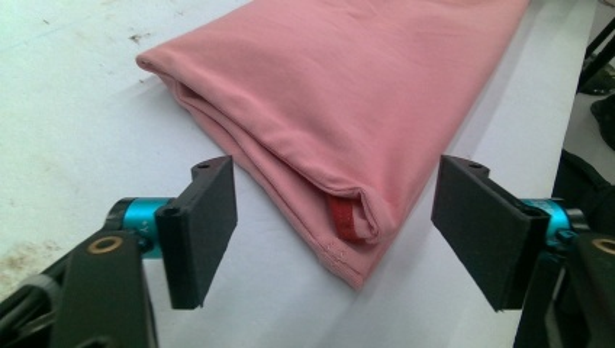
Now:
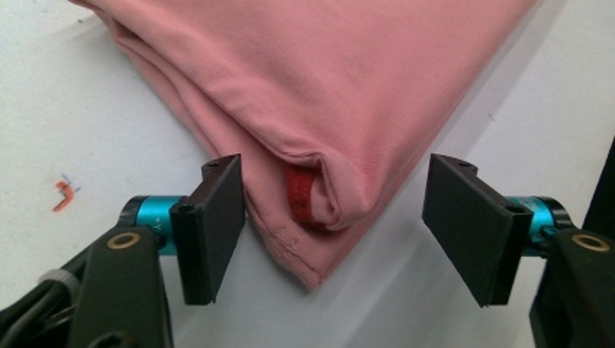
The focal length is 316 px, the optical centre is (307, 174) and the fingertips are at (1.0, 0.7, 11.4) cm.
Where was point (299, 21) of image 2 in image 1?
[326, 86]
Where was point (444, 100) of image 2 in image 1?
[439, 148]
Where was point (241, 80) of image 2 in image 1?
[287, 132]
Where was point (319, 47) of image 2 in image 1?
[343, 106]
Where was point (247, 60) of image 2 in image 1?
[289, 116]
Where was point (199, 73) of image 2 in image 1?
[256, 127]
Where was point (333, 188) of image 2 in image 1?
[371, 213]
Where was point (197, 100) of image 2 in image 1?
[255, 148]
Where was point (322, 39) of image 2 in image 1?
[344, 100]
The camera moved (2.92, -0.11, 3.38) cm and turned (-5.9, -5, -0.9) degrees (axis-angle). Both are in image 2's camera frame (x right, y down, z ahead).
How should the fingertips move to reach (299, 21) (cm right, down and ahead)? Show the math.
In image 1: (326, 86)
Lens distortion: small
Corrected for the turn = (326, 86) rotated by (5.9, 5, 0.9) degrees = (357, 49)
Disparity in x = 357 - 299 = 58 px
Pixels from centre = 357 - 307 = 50 px
Depth = (focal length × move right - pixels from centre × move ahead) / disparity = (316 × 2.92 - 50 × 3.38) / 58 = (922.72 - 169) / 58 = 753.72 / 58 = 13.0 cm
Right of the camera = (x - centre x) × depth / focal length = (299 - 307) × 13.0 / 316 = -0.3 cm
Down from the camera = (y - centre y) × depth / focal length = (21 - 174) × 13.0 / 316 = -6.3 cm
From the fingertips = (right, down, depth) - fingertips = (-0.3, -6.3, 13.0) - (1.0, 0.7, 11.4) = (-1.3, -7.0, 1.6) cm
Is that point where the fingertips would close? no
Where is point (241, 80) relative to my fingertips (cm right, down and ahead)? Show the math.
In image 1: (287, 132)
Lens distortion: small
Corrected for the turn = (287, 132) rotated by (5.9, 5, 0.9) degrees = (315, 98)
Disparity in x = 315 - 241 = 74 px
Pixels from centre = 315 - 307 = 8 px
Depth = (focal length × move right - pixels from centre × move ahead) / disparity = (316 × 2.92 - 8 × 3.38) / 74 = (922.72 - 27.04) / 74 = 895.68 / 74 = 12.1 cm
Right of the camera = (x - centre x) × depth / focal length = (241 - 307) × 12.1 / 316 = -2.5 cm
Down from the camera = (y - centre y) × depth / focal length = (80 - 174) × 12.1 / 316 = -3.6 cm
From the fingertips = (right, down, depth) - fingertips = (-2.5, -3.6, 12.1) - (1.0, 0.7, 11.4) = (-3.5, -4.3, 0.7) cm
Is that point where the fingertips would close? no
